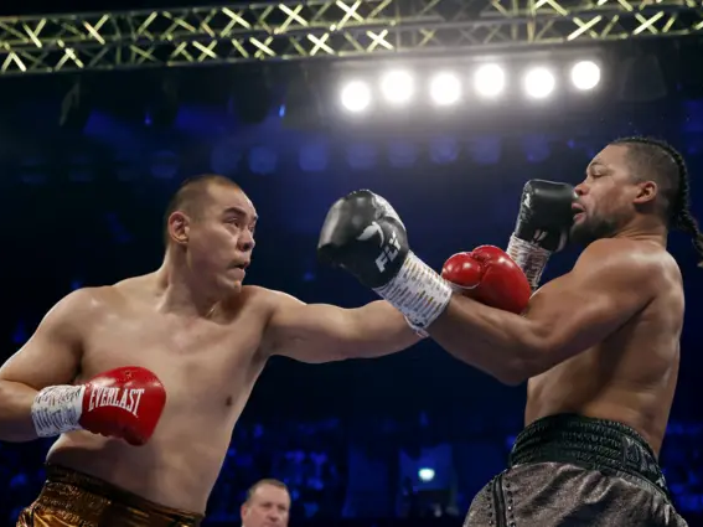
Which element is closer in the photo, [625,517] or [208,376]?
[625,517]

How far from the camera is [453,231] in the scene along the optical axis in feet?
23.5

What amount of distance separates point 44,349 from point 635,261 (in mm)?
1479

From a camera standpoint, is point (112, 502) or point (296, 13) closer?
point (112, 502)

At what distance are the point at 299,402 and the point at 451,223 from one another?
73.2 inches

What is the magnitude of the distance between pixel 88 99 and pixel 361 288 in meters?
2.59

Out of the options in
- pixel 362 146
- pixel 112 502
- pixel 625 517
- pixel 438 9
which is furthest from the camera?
pixel 362 146

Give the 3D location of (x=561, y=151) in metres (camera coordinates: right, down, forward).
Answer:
(1.49, -0.79, 6.49)

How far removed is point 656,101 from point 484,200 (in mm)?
1522

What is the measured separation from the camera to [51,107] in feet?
22.3

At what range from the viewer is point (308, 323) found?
2496mm

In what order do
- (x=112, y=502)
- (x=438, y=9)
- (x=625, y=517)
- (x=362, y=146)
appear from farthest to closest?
(x=362, y=146) → (x=438, y=9) → (x=112, y=502) → (x=625, y=517)

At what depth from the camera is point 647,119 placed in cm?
623

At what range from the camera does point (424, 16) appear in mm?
5073

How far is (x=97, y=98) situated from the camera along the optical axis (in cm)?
630

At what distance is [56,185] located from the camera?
7.15 m

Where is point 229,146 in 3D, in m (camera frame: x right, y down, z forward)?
(-0.92, -0.89, 6.96)

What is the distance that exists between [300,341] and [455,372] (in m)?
4.77

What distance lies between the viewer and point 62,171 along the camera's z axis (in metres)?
7.05

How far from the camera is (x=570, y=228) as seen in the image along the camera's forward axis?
226cm

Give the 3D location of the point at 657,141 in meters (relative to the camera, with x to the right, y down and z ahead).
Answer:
(0.73, -0.29, 2.17)

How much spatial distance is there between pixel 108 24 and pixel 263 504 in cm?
318
